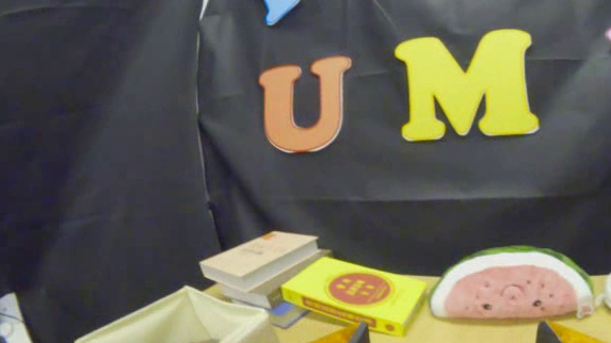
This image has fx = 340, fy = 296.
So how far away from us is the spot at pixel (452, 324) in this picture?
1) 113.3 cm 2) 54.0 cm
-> 2)
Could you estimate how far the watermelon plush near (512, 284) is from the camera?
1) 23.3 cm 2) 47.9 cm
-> 2)
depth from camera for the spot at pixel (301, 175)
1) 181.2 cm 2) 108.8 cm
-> 2)
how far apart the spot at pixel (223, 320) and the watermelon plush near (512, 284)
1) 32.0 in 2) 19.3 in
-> 2)
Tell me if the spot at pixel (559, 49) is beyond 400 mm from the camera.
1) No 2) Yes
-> 2)
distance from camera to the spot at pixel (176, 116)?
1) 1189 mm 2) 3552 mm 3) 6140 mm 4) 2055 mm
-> 1)
